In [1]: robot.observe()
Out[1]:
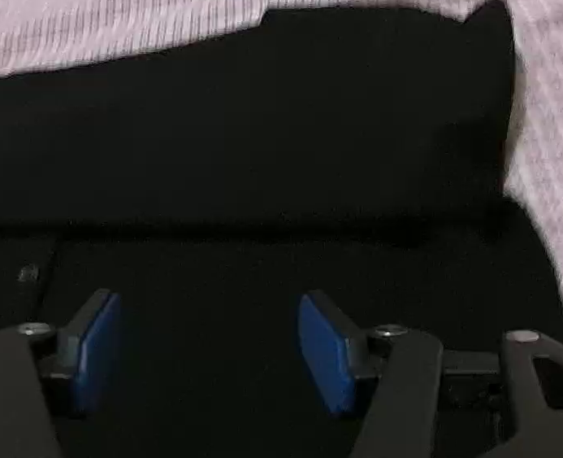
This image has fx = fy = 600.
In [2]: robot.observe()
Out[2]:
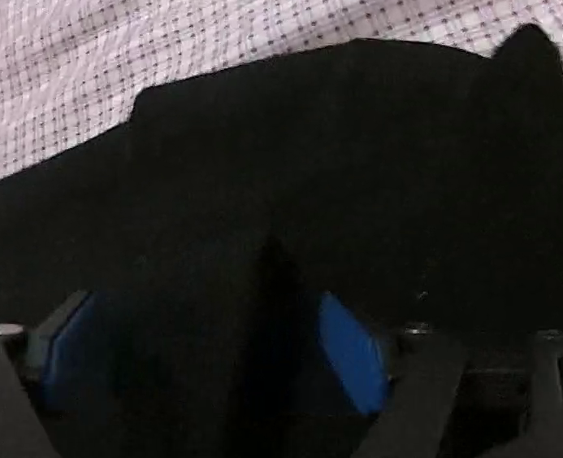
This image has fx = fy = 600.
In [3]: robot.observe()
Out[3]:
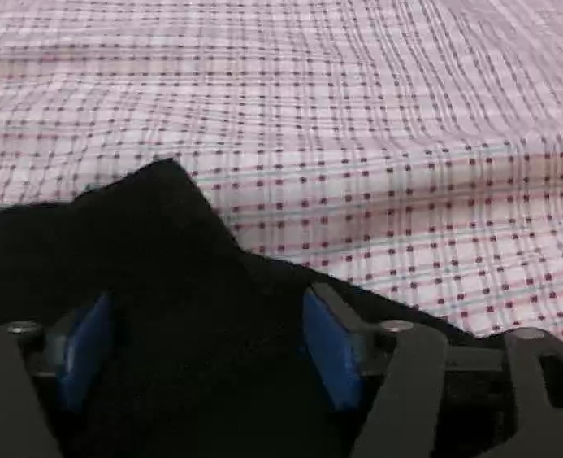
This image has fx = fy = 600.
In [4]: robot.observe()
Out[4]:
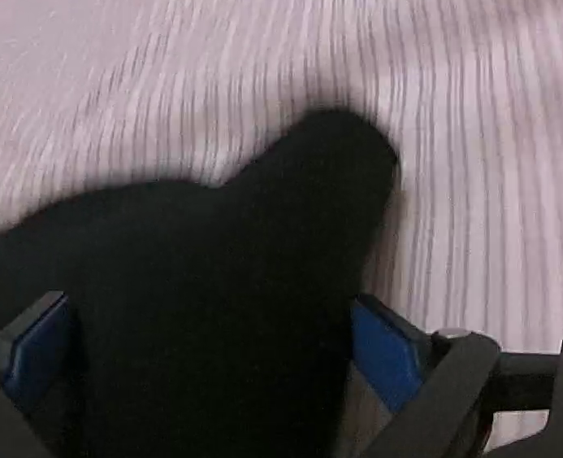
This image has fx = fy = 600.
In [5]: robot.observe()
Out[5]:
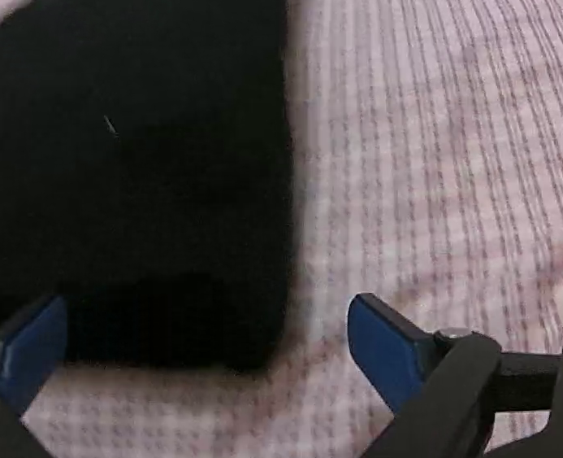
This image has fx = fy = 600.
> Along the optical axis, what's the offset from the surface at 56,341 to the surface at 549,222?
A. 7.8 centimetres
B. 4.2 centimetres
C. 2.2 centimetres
A. 7.8 centimetres
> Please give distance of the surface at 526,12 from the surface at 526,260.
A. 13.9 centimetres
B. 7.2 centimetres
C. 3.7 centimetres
A. 13.9 centimetres
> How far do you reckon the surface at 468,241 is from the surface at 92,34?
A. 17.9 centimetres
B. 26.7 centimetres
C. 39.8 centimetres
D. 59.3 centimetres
A. 17.9 centimetres
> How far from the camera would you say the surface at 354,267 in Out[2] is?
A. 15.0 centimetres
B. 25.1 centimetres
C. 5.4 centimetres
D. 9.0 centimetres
A. 15.0 centimetres
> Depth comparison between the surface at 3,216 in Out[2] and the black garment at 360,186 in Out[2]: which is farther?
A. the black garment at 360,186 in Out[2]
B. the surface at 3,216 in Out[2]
B. the surface at 3,216 in Out[2]
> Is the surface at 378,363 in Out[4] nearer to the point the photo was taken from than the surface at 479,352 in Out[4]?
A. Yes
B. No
B. No
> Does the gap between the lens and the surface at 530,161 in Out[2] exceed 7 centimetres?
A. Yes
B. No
A. Yes
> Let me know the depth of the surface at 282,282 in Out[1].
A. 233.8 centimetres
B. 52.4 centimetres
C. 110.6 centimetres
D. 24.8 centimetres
D. 24.8 centimetres
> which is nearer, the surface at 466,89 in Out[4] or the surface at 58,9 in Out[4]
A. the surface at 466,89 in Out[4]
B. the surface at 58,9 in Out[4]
A. the surface at 466,89 in Out[4]
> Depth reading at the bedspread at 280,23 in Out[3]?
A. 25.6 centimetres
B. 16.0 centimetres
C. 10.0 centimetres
A. 25.6 centimetres
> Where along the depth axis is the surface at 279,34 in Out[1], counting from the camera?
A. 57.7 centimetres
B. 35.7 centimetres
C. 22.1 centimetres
B. 35.7 centimetres
